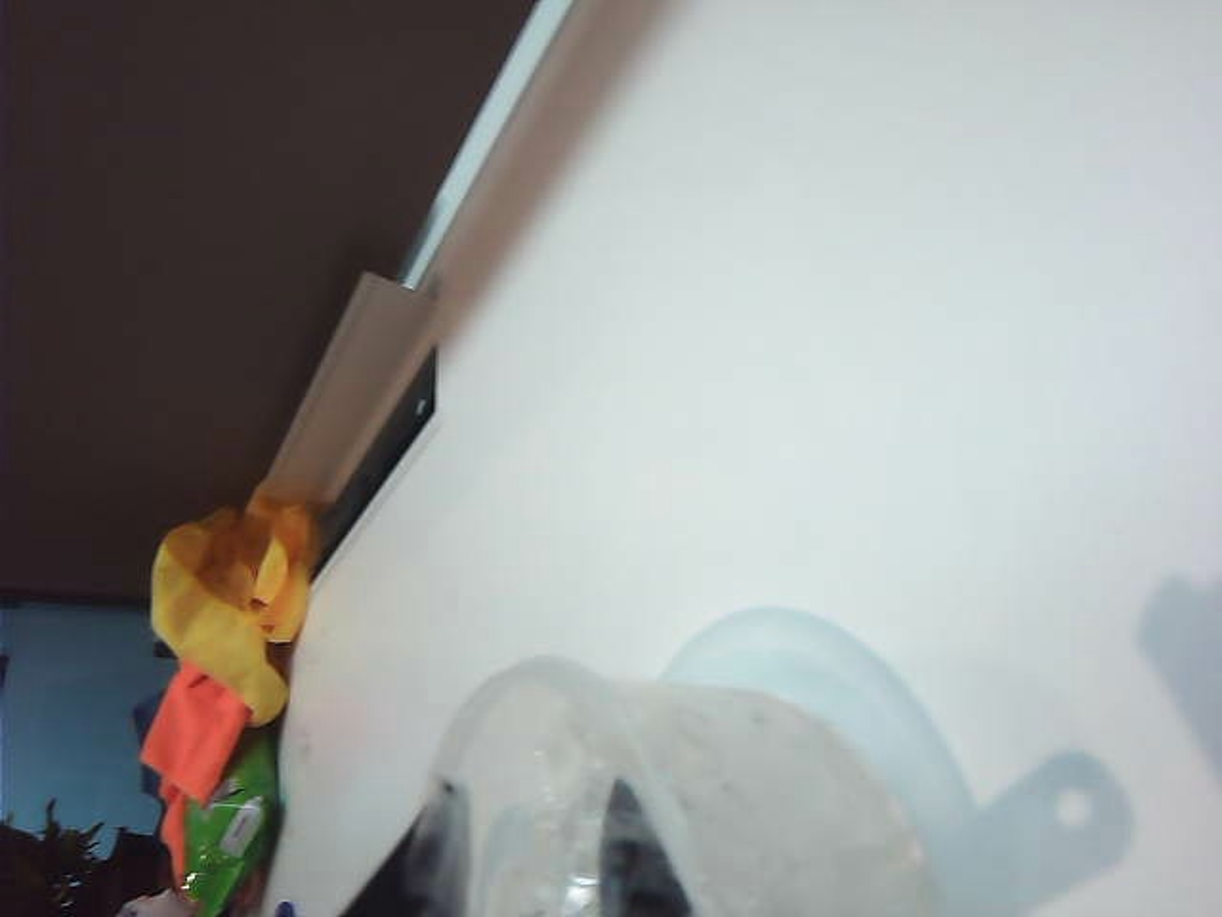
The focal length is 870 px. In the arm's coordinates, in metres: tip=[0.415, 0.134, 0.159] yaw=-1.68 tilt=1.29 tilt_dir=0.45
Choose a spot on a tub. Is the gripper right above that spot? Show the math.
Tub: at (764, 805)
Spot straight below the gripper: (1204, 820)
Gap right in the image ≈ -0.076 m
Gap up in the image ≈ 0.002 m
Image right, in the arm's axes = (cos(yaw), sin(yaw)) = (cos(-1.68), sin(-1.68)) = (-0.109, -0.994)
Image up, in the arm's axes = (-sin(yaw), cos(yaw)) = (0.994, -0.109)
Move = gap right × image right + gap up × image up = -0.076 × (-0.109, -0.994) + 0.002 × (0.994, -0.109) = (0.010, 0.075) m
Goal = tip + move = (0.415, 0.134) + (0.010, 0.075) = (0.425, 0.209) m
Length of the move = √(0.010² + 0.075²) = 0.076 m
Lined up (within 0.02 m)? 0.076 ≥ 0.02, so no
